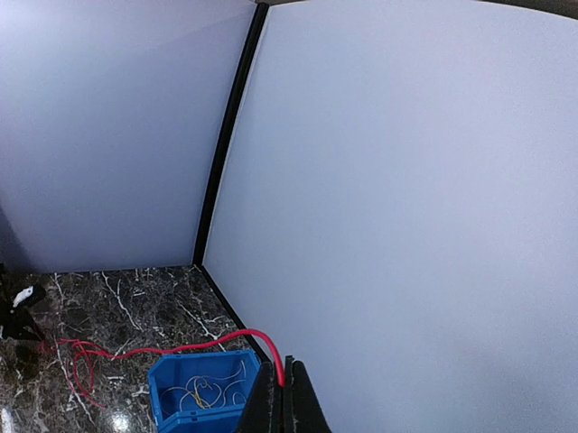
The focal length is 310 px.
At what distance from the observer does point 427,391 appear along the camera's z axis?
451mm

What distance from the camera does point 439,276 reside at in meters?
0.457

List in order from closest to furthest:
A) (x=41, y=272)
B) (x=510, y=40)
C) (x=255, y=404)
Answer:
(x=255, y=404), (x=510, y=40), (x=41, y=272)

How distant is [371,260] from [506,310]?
268 mm

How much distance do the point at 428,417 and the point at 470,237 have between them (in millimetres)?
337

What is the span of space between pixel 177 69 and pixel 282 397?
0.922 metres

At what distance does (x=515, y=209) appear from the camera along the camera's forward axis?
0.360m

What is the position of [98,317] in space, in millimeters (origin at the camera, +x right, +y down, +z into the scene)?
(-494, 274, 714)

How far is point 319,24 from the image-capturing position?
0.662 m

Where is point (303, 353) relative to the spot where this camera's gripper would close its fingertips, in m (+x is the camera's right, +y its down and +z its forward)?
(0.057, 0.279, 0.611)

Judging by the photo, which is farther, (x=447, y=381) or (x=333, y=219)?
(x=333, y=219)

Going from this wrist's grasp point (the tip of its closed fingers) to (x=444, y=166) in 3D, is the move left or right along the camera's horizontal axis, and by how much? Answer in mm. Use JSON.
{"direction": "right", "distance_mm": 266}

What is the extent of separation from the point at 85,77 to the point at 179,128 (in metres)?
0.335

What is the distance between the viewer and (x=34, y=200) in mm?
710

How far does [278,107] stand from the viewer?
790mm

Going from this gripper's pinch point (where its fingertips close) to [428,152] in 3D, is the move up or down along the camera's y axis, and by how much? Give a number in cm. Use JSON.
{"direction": "up", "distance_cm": 16.0}

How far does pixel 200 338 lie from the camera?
30.99 inches

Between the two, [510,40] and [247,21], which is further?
[247,21]

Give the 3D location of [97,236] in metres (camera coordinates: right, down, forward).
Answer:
(-0.591, 0.063, 0.884)

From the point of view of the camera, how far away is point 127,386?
0.568 m

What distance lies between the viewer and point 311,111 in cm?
69.3

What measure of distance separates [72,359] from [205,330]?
0.380m

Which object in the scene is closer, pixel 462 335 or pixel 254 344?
pixel 462 335

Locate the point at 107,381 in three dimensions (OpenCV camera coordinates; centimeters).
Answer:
(-39.0, 37.1, 55.9)

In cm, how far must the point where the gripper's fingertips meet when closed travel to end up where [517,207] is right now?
43.7

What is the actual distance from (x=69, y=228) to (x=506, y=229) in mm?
1082

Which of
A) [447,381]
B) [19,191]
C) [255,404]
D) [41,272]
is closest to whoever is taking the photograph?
[255,404]
